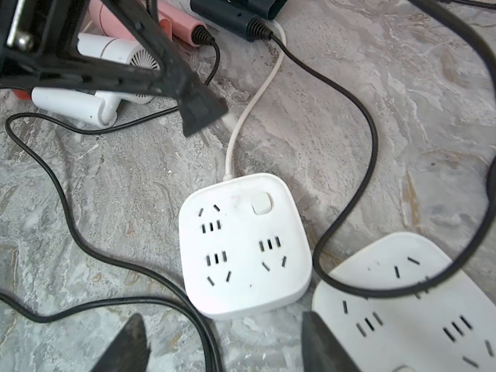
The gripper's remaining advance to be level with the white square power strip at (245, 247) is 11.7 cm.
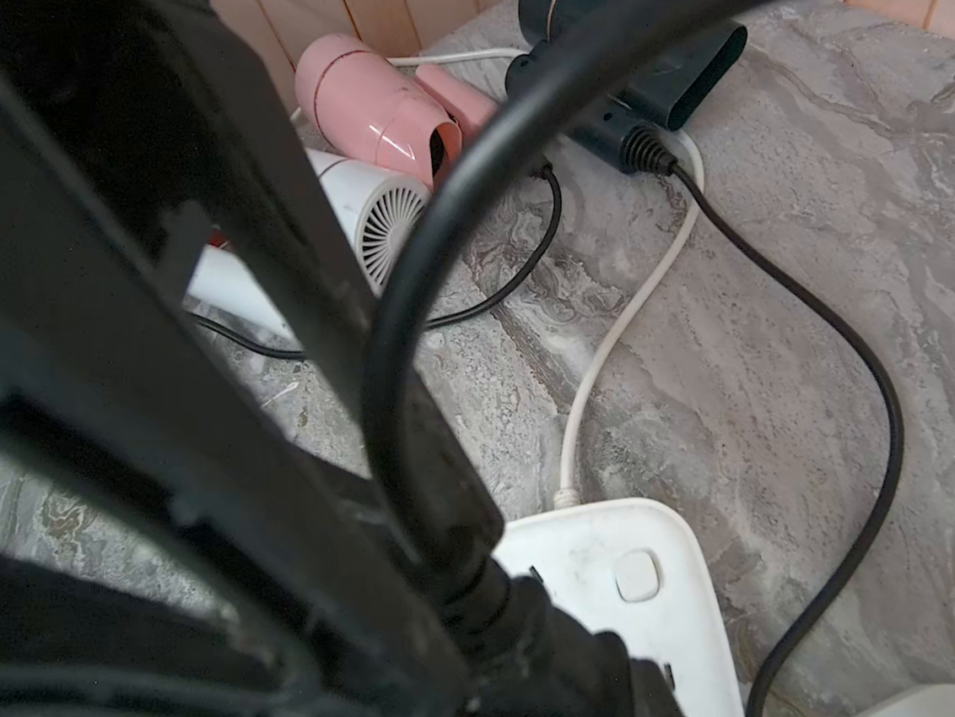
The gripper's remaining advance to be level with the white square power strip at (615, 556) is 9.8 cm.
